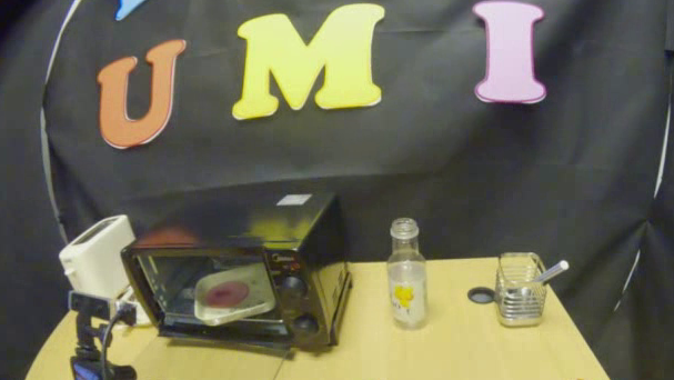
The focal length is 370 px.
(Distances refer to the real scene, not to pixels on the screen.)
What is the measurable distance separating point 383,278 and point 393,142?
33.1cm

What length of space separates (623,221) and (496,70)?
1.812 feet

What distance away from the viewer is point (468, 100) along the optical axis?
0.726 m

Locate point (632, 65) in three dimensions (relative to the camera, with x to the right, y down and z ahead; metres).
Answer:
(0.664, -0.407, 0.608)

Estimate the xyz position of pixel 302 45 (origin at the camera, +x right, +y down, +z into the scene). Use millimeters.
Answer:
(-112, -386, 783)

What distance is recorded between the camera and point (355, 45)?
29.91 inches

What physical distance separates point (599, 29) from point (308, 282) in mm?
888

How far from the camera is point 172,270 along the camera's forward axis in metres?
0.617

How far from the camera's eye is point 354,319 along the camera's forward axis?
1.870ft

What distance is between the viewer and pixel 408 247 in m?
0.495

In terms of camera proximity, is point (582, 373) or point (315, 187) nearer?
point (582, 373)

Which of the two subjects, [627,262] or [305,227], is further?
[627,262]

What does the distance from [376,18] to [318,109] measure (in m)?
0.274

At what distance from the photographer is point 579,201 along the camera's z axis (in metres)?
0.707

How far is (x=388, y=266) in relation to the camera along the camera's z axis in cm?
51.6

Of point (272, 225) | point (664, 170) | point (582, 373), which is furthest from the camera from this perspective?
point (664, 170)

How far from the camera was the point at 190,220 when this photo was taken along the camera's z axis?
24.62 inches

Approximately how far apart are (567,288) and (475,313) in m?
0.450

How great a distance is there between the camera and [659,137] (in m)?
0.619

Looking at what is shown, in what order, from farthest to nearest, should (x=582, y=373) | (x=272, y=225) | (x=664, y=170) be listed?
(x=664, y=170) → (x=272, y=225) → (x=582, y=373)

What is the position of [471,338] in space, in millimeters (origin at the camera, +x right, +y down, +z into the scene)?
(194, 255, 465)

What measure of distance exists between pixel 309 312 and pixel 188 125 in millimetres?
593

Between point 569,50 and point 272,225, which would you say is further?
point 569,50
